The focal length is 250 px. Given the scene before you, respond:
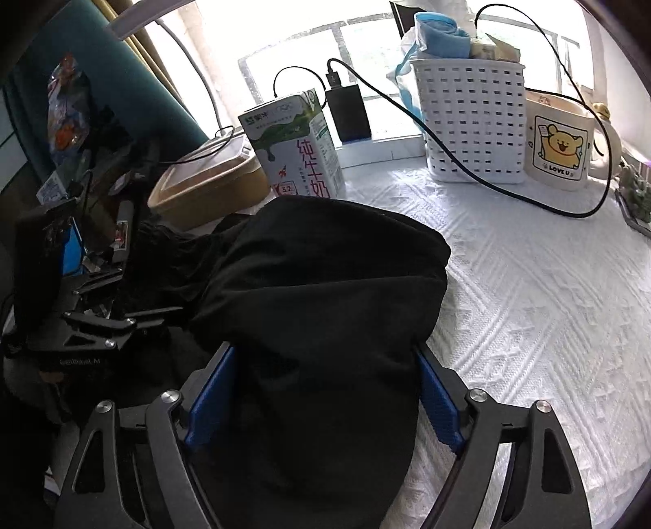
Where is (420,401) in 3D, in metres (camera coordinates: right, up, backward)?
(0.045, -0.057, -0.098)

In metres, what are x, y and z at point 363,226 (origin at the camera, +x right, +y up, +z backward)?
(0.019, 0.025, -0.118)

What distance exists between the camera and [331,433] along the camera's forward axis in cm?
8.6

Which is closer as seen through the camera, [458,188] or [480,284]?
[480,284]

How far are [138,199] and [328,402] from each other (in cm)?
39.2

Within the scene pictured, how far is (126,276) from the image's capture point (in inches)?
6.84

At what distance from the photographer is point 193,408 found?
0.212 feet

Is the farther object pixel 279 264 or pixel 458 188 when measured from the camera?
pixel 458 188

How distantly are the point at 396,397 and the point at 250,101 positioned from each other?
2.08 meters

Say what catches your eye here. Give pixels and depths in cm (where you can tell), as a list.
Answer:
- bear mug (558, 147)
- white textured cover (529, 305): 10.7 cm
- black cable (507, 192)
- pants (325, 265): 11.4 cm

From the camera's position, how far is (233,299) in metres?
0.11

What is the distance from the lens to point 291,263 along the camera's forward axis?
11.3 centimetres

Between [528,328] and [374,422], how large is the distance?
0.10m

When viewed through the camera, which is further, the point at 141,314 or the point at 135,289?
the point at 135,289

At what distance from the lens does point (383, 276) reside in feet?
0.37

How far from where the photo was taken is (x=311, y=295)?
0.10 meters

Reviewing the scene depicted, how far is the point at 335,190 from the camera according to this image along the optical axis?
0.730 ft

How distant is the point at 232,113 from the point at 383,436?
83.20 inches
